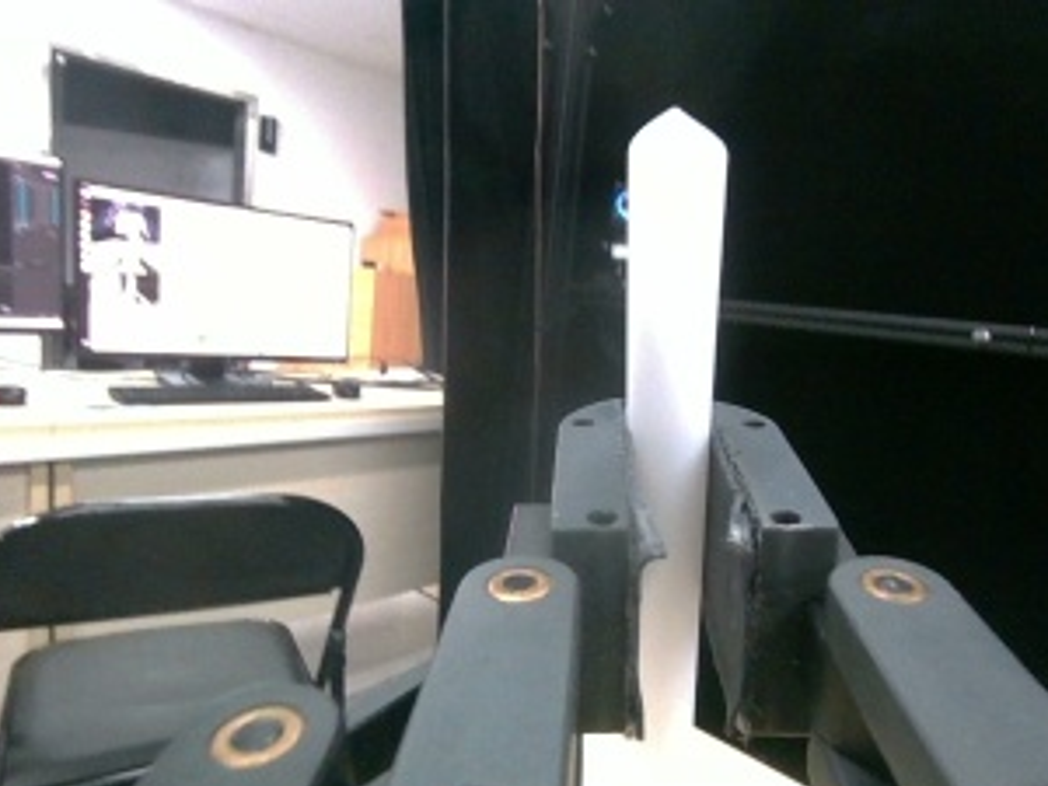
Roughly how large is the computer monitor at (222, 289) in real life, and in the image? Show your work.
Actual span ≈ 60.2 cm
Edge pixels: (79, 268), (349, 308)
Span in the image = sqrt((349 - 79)^2 + (308 - 268)^2) = 273 px
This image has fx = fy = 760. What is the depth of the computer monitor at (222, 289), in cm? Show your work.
Depth = focal length * actual span / span in the image = 760 * 60.2 / 273 = 167.6 cm
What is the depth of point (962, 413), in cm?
121.7
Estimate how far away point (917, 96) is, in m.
1.225
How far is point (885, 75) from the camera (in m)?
1.259
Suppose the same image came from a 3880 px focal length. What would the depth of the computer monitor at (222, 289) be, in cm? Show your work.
Depth = focal length * actual span / span in the image = 3880 * 60.2 / 273 = 855.6 cm
